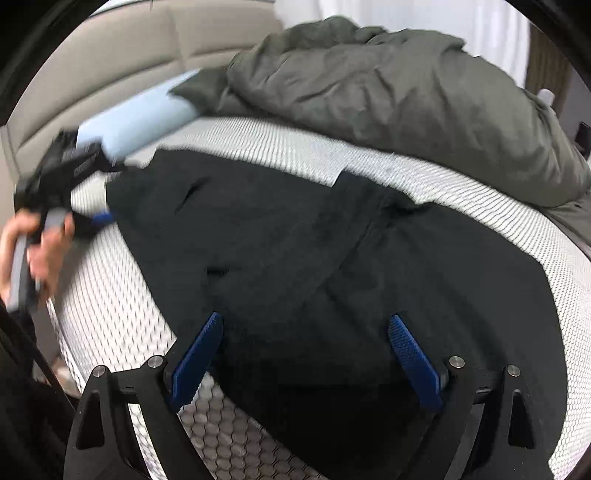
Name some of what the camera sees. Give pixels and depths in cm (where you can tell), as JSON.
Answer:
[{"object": "pants", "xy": [296, 251]}, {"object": "pale blue pillow", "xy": [137, 126], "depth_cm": 43.0}, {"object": "grey duvet", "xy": [388, 92], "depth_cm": 37.5}, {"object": "beige headboard", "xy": [129, 48]}]

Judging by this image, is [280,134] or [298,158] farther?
[280,134]

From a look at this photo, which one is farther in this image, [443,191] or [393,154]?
[393,154]

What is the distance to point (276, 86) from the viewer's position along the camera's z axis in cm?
47.0

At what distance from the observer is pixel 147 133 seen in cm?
45.9

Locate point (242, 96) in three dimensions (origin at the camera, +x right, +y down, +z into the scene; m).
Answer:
(-0.183, -0.447, 0.535)

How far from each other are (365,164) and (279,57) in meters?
0.45

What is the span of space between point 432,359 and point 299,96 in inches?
22.46

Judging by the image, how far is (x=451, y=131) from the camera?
33.9 centimetres

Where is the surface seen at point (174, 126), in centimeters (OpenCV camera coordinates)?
(-40.1, -37.8, 53.6)

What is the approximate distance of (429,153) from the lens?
398 mm

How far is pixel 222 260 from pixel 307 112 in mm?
435

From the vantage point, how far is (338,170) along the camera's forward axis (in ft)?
1.22

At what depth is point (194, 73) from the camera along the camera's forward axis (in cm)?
55.8

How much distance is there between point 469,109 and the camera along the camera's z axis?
29.5 centimetres

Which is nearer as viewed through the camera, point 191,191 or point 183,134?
point 191,191

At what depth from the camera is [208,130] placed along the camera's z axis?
0.52 metres

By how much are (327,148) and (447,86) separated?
0.993 ft
